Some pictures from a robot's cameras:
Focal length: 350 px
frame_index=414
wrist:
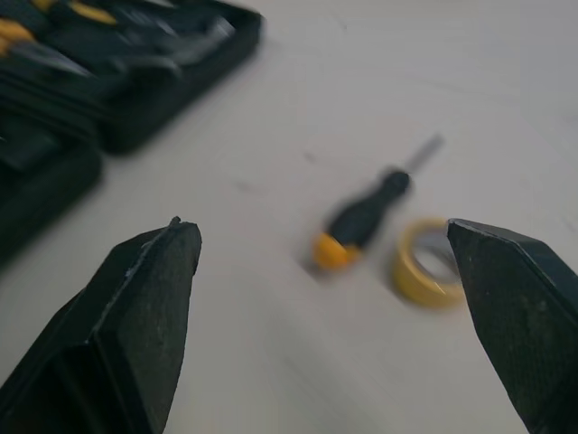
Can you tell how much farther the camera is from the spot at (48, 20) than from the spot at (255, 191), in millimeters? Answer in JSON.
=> {"value_mm": 72}
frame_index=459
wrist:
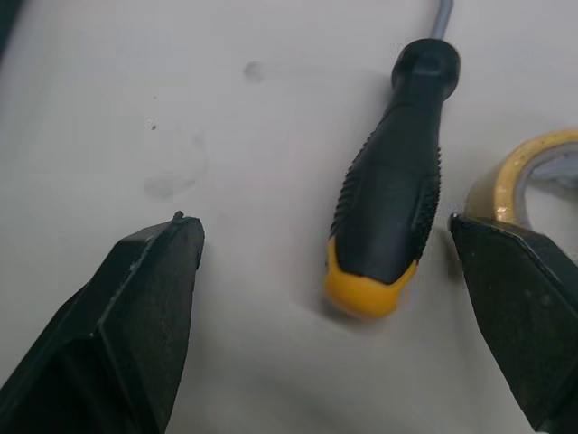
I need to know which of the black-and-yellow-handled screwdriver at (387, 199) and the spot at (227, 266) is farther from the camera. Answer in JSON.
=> {"value": "spot at (227, 266)"}
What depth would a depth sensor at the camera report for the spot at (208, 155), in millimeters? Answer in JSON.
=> {"value_mm": 119}
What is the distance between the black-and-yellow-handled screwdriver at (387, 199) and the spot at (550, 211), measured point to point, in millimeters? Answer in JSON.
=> {"value_mm": 63}
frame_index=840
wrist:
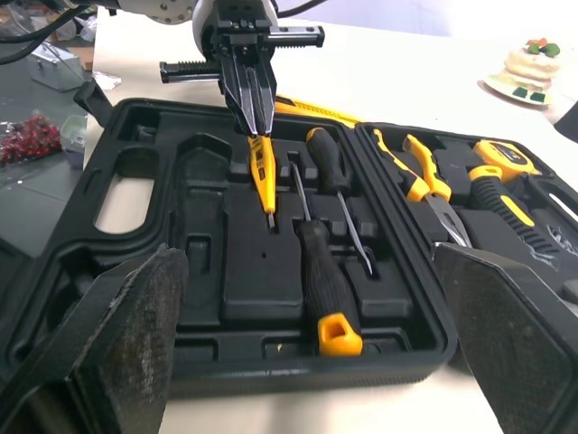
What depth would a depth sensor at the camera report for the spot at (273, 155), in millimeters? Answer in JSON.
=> {"value_mm": 261}
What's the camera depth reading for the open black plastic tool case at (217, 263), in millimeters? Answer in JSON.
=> {"value_mm": 199}
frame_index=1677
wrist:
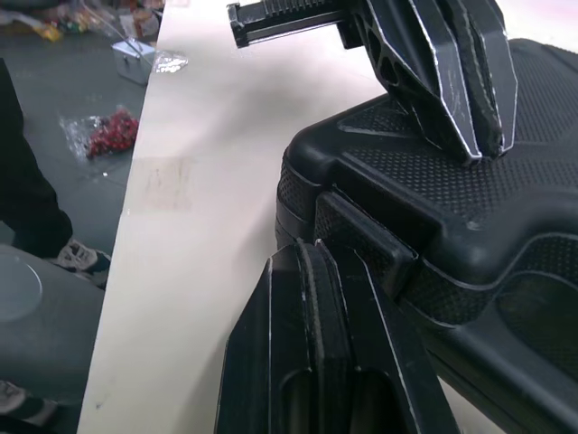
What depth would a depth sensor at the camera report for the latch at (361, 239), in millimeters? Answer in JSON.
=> {"value_mm": 88}
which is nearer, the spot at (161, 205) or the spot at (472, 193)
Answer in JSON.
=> {"value": "spot at (472, 193)"}
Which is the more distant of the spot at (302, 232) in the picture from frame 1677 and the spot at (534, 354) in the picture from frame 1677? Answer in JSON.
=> {"value": "spot at (302, 232) in the picture from frame 1677"}
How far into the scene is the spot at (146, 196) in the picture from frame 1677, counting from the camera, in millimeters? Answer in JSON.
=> {"value_mm": 177}
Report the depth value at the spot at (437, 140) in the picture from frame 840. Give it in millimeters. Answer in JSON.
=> {"value_mm": 353}
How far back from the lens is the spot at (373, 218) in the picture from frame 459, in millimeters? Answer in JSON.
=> {"value_mm": 86}
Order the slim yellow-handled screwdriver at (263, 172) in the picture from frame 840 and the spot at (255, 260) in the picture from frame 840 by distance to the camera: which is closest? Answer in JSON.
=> {"value": "spot at (255, 260) in the picture from frame 840"}
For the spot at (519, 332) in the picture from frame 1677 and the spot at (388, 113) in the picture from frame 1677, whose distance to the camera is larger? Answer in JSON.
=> {"value": "spot at (388, 113) in the picture from frame 1677"}
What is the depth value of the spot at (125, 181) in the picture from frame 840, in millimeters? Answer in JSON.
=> {"value_mm": 245}
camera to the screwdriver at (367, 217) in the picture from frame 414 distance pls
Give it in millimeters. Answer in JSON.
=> {"value_mm": 197}
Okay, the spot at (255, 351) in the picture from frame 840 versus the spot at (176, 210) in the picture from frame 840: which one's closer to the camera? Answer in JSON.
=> {"value": "spot at (255, 351) in the picture from frame 840"}
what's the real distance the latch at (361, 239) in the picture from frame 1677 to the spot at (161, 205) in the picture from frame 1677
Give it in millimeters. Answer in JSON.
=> {"value_mm": 118}
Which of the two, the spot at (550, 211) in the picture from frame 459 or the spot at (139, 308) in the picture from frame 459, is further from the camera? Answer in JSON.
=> {"value": "spot at (550, 211) in the picture from frame 459"}
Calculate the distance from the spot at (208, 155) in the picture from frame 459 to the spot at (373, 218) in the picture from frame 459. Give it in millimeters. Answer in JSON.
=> {"value_mm": 61}
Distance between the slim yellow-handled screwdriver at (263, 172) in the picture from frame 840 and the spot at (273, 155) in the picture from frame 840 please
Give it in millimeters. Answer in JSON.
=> {"value_mm": 18}
